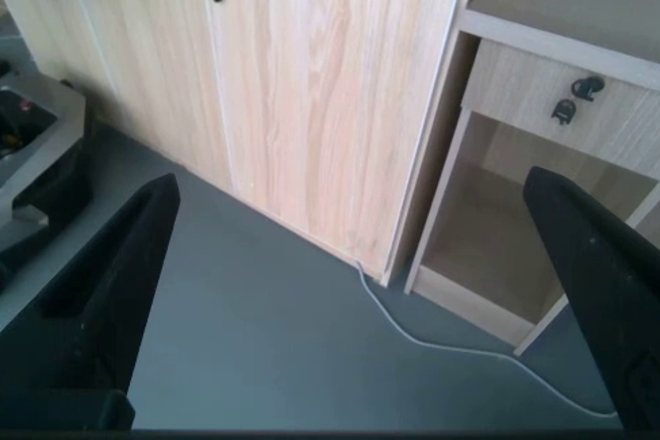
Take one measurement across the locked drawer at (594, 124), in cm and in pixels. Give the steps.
Actual size: about 10.1 cm
Edge pixels: (586, 152), (609, 78)
Apparent size = sqrt((609 - 586)^2 + (152 - 78)^2) = 77 px
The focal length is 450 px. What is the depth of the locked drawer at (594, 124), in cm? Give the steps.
Distance = focal length * actual size / apparent size = 450 * 10.1 / 77 = 59.0 cm
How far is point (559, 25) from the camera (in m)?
0.54
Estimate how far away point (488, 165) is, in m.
1.12
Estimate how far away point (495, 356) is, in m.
0.97
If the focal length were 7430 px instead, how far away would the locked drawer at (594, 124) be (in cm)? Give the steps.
Distance = focal length * actual size / apparent size = 7430 * 10.1 / 77 = 974.6 cm
